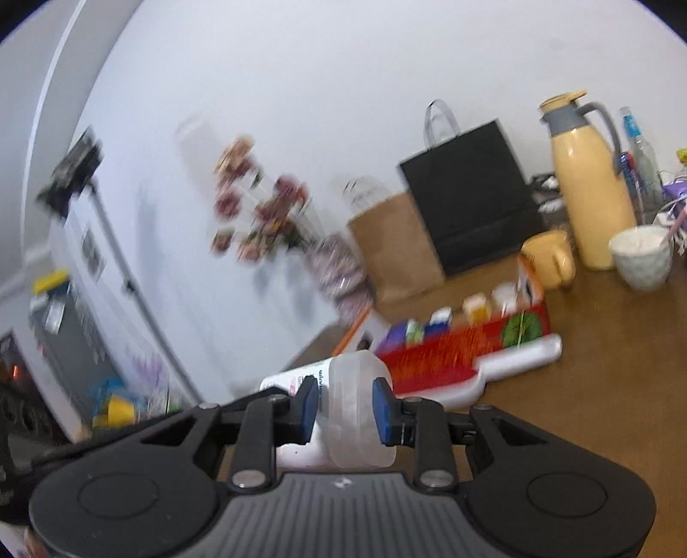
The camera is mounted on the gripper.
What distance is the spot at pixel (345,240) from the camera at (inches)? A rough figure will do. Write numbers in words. Thirty-five inches.
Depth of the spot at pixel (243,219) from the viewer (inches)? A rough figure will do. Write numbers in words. Forty inches.
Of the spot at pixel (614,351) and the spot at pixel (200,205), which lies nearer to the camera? The spot at pixel (614,351).
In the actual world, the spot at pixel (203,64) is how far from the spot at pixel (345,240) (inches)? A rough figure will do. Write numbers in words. Thirty-three inches.
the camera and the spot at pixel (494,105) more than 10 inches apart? Yes.
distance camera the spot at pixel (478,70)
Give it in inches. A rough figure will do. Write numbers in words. Twenty-one inches.
